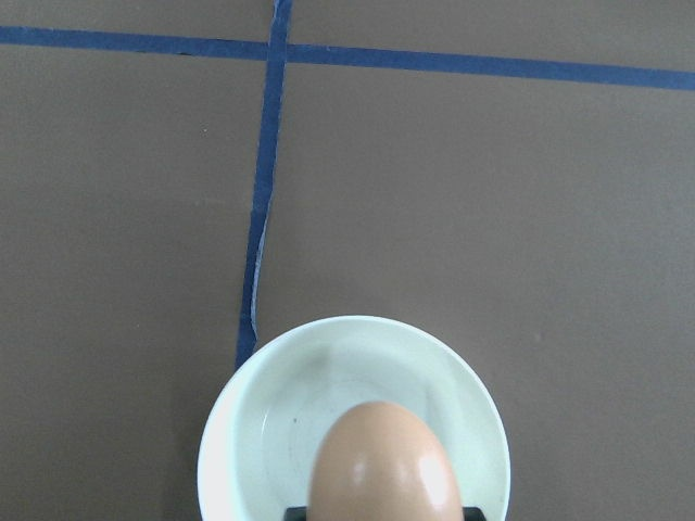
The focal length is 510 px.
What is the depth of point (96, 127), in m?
0.261
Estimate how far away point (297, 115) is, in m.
0.261
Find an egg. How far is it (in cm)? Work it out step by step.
Pixel: (382, 467)
Edges: (315, 461), (447, 461)
Apparent size = 447 - 315 = 132 px
Actual size ≈ 4.7 cm
Depth = focal length · actual size / apparent size = 510 · 4.7 / 132 = 18.2 cm
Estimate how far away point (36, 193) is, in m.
0.257
